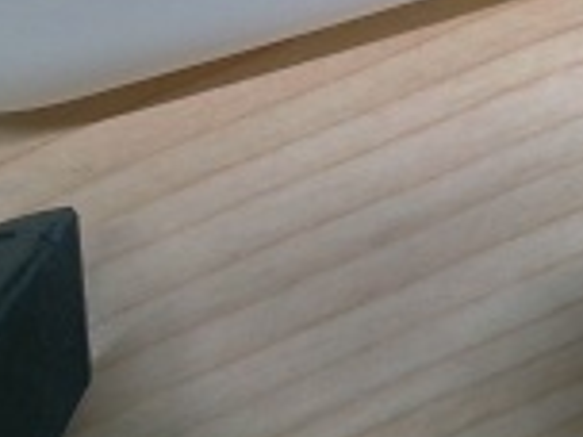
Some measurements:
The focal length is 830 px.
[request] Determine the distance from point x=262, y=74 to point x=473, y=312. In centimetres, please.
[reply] 4.8 centimetres
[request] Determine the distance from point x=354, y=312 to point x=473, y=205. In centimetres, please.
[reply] 2.4 centimetres
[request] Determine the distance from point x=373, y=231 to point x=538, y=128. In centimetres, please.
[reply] 3.1 centimetres
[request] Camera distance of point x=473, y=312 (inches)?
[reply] 4.3 inches
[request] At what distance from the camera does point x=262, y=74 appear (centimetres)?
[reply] 12.6 centimetres
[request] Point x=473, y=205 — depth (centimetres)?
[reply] 11.6 centimetres
